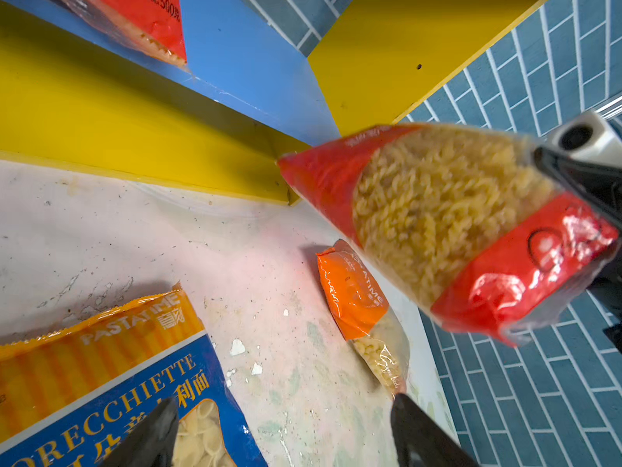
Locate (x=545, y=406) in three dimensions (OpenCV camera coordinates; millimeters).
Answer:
(511, 356, 608)

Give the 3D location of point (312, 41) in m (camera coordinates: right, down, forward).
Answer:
(-0.003, -0.328, 0.515)

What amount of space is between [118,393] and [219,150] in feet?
1.090

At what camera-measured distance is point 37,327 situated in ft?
0.570

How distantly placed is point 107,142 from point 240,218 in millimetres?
180

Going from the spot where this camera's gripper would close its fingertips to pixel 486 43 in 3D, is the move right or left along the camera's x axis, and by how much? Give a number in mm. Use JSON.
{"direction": "right", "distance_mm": 209}

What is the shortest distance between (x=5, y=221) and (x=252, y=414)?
282 mm

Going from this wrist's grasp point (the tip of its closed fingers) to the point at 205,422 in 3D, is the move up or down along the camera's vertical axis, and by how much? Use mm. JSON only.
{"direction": "down", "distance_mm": 86}

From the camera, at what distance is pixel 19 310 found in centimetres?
17.0

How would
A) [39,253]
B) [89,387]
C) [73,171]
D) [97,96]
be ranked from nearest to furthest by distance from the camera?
[89,387] → [39,253] → [73,171] → [97,96]

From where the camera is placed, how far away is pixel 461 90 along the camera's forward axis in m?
0.641

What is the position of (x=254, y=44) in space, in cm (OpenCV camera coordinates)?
(-7.4, -22.1, 34.3)

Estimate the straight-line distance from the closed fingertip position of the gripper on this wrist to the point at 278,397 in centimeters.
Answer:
25.4

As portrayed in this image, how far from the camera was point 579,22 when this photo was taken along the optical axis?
0.575 metres

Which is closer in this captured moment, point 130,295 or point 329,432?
point 130,295

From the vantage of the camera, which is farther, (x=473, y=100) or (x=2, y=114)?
(x=473, y=100)

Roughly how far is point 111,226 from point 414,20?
0.446 meters

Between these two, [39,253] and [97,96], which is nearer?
[39,253]

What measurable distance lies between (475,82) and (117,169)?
704mm

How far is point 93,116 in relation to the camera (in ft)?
0.899

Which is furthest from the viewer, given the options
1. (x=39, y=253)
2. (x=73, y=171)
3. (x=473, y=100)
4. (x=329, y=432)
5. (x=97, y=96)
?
(x=473, y=100)

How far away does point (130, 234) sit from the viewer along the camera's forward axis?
0.844 ft

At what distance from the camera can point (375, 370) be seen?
1.403ft

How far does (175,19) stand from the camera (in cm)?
16.9

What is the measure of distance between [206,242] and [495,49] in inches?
25.54

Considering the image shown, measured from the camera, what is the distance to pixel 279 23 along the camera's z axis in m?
0.486

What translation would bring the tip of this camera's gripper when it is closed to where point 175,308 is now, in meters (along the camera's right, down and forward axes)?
(-0.114, 0.006, 0.134)
